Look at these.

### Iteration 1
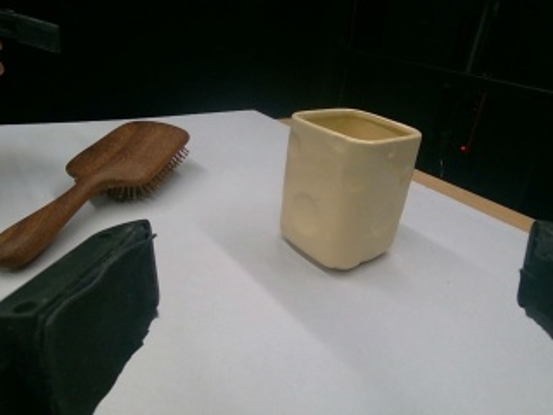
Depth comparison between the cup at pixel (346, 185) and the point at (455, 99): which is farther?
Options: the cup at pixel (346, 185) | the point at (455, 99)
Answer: the point at (455, 99)

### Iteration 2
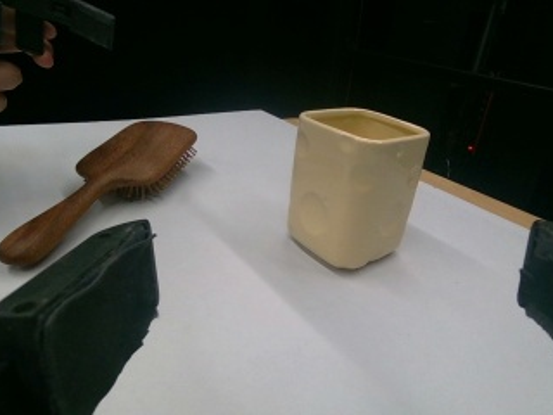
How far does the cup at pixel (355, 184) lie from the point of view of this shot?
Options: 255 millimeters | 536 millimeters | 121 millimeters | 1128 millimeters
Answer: 255 millimeters
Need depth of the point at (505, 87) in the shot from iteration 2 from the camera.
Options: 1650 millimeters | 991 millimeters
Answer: 991 millimeters

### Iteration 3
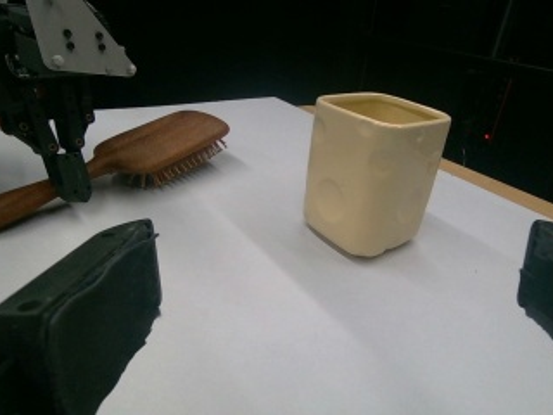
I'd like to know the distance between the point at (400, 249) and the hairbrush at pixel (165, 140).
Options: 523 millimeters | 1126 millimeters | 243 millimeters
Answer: 243 millimeters

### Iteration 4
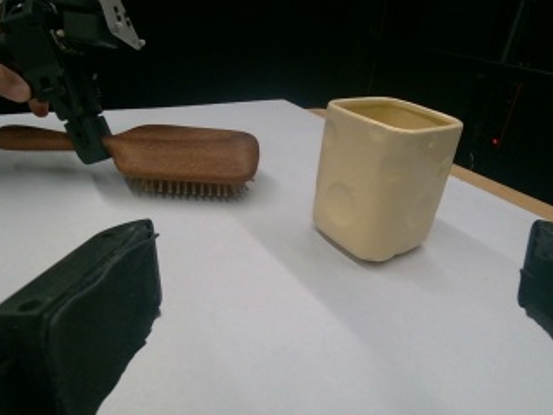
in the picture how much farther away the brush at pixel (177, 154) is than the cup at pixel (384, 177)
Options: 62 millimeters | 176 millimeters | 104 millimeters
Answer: 104 millimeters

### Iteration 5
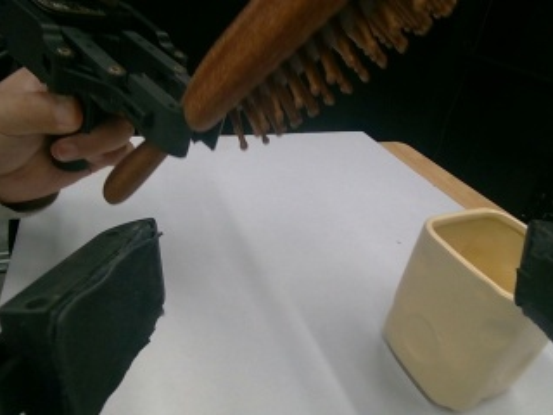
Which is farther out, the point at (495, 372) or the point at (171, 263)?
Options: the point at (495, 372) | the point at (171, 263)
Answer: the point at (171, 263)
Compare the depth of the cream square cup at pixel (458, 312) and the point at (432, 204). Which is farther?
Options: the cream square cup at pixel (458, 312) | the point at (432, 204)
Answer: the point at (432, 204)
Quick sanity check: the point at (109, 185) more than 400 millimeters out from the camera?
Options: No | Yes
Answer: No
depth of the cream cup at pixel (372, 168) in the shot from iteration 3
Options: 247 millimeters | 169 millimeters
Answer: 247 millimeters

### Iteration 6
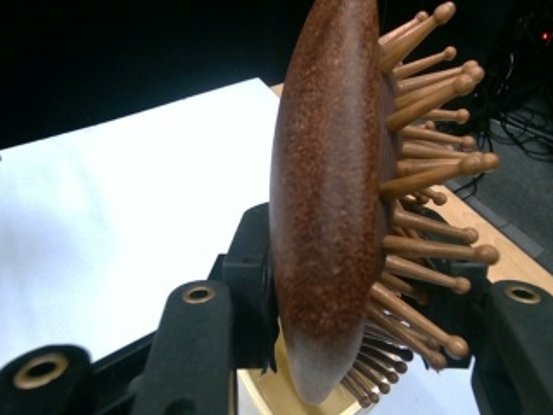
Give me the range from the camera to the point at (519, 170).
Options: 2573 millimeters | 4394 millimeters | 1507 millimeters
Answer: 1507 millimeters
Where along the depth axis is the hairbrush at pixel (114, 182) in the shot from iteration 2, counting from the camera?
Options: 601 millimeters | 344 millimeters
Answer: 344 millimeters
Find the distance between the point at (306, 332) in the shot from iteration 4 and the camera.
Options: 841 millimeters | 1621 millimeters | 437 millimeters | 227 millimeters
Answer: 227 millimeters
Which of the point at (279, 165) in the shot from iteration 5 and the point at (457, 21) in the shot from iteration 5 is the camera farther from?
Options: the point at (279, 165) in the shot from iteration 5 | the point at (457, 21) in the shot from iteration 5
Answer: the point at (457, 21) in the shot from iteration 5
